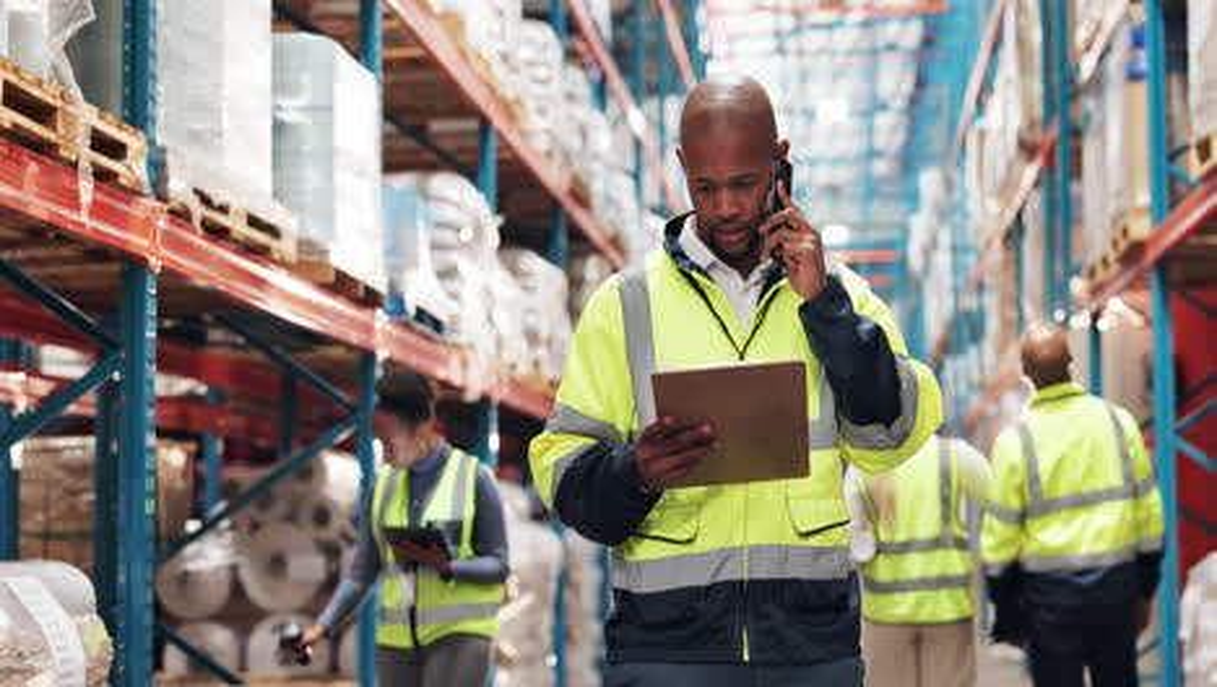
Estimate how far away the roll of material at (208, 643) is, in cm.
804.7
